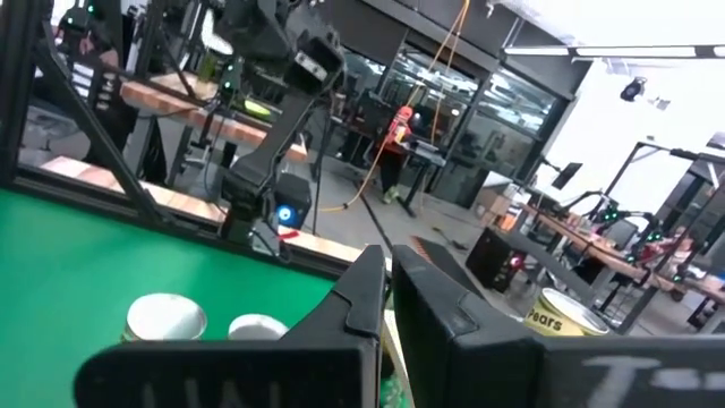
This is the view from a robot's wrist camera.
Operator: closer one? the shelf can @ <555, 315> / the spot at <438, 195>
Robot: the shelf can @ <555, 315>
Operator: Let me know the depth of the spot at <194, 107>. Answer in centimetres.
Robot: 161 cm
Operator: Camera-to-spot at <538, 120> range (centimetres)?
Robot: 504 cm
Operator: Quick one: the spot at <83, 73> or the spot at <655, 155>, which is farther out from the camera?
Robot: the spot at <655, 155>
